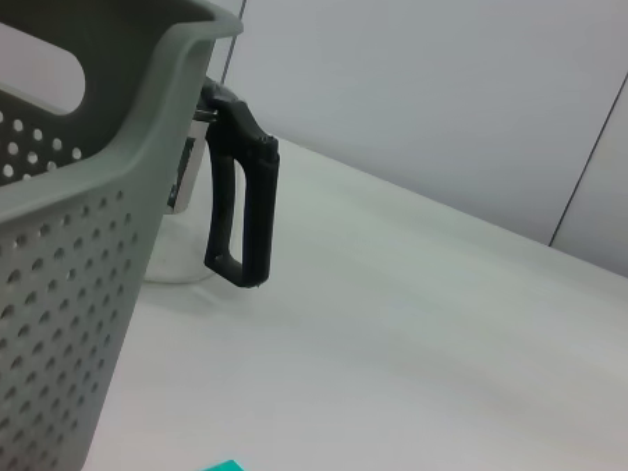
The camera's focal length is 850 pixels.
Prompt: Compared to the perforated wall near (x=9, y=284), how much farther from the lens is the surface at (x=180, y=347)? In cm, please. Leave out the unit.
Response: 25.0

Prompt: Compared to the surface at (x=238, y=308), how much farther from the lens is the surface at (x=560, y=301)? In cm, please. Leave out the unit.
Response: 19.3

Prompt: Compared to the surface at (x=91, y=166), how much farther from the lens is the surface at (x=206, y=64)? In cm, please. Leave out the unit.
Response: 5.1

